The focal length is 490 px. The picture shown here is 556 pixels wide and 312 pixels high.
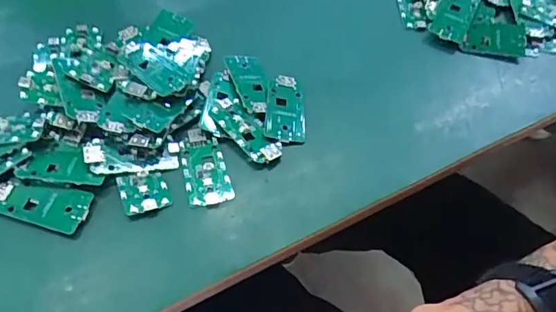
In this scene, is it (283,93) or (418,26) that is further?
(418,26)

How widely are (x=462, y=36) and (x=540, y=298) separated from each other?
0.26 metres

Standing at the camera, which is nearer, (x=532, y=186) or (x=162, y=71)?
(x=162, y=71)

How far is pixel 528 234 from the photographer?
24.21 inches

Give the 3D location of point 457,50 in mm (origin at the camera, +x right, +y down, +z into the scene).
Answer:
(166, -98, 456)

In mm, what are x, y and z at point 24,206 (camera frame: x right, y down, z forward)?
(-170, 34, 338)

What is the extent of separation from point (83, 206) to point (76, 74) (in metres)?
0.10

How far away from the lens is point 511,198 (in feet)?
3.92

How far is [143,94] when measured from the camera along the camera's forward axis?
369 millimetres

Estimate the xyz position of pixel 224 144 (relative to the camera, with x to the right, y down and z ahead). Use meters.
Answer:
(-0.041, -0.008, 0.377)

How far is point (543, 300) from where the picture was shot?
0.28 m

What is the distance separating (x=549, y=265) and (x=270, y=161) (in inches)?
7.91

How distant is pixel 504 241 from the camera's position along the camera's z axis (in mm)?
627

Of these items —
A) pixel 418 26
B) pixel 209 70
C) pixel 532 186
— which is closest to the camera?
pixel 209 70

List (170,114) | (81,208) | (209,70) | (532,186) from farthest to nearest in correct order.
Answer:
(532,186) → (209,70) → (170,114) → (81,208)

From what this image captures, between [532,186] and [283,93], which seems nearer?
[283,93]

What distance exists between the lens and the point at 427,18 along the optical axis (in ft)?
1.55

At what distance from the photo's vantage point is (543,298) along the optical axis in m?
0.28

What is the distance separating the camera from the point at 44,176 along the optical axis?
13.64 inches

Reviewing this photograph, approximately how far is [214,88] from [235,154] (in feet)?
0.19

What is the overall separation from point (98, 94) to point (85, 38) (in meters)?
0.08

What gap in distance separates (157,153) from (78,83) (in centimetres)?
8.0

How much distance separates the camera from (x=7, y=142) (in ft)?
1.18
